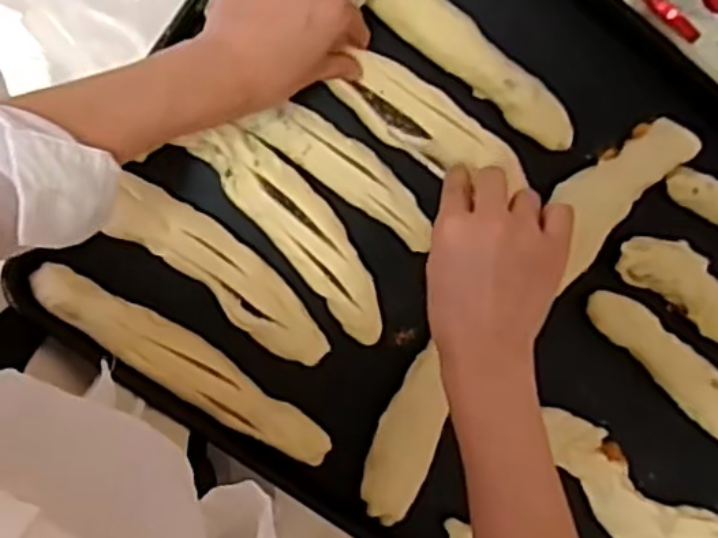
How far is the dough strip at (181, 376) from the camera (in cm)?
56.8
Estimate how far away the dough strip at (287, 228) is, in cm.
56.3
